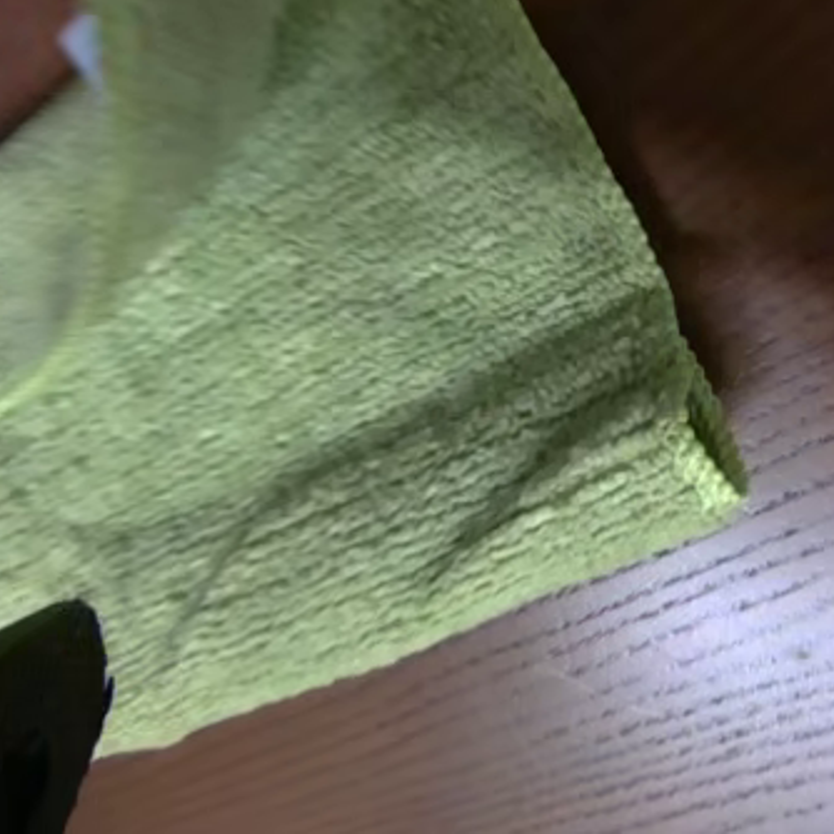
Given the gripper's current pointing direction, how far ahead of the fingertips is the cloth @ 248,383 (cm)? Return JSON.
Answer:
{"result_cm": 6.6}
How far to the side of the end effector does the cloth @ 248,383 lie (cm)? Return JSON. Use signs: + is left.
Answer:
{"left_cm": 4.7}
